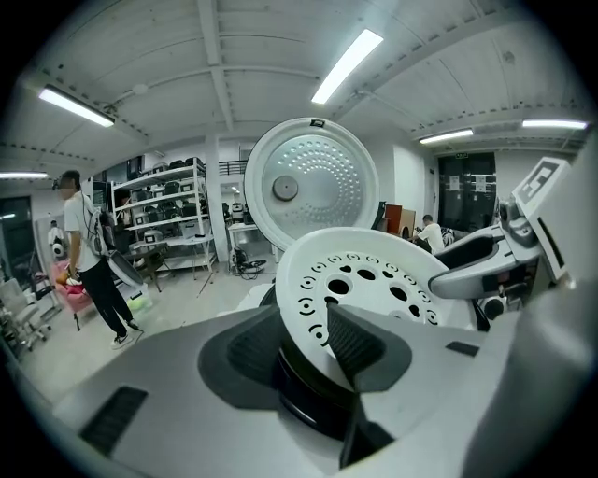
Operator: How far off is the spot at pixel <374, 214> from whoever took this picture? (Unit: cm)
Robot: Maybe 27.9 cm.
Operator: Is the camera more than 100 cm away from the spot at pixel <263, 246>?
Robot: yes
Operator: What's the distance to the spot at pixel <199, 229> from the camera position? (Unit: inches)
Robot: The depth is 81.5 in.
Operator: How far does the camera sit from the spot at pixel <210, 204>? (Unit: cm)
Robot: It's 240.1 cm away.
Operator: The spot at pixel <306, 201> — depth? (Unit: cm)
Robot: Looks like 24.9 cm.
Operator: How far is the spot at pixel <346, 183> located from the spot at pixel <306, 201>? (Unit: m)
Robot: About 0.091 m.
